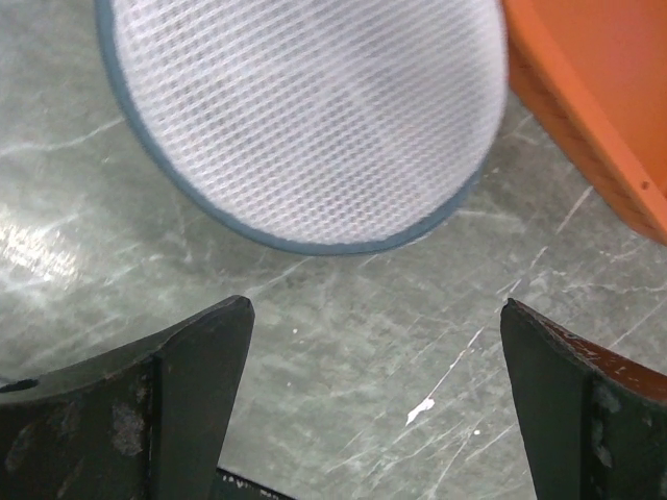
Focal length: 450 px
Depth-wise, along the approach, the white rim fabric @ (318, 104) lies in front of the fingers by eight centimetres.
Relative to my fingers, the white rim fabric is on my left.
